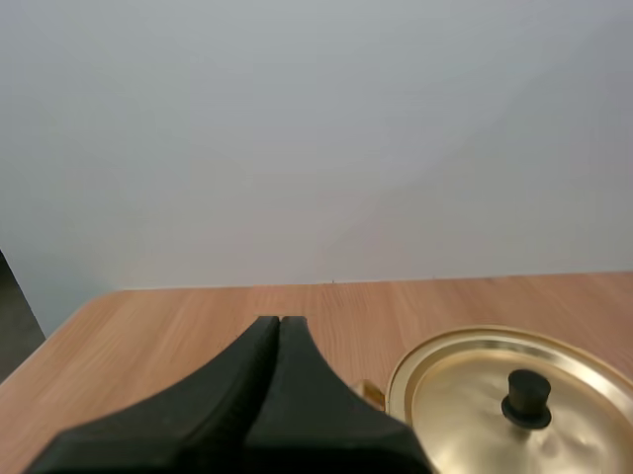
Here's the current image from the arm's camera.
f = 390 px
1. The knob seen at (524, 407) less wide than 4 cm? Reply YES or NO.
YES
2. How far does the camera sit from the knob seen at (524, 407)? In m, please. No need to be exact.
about 0.22 m
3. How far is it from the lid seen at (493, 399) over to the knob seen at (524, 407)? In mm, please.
about 25 mm
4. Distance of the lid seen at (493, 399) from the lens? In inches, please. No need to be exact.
about 10 in
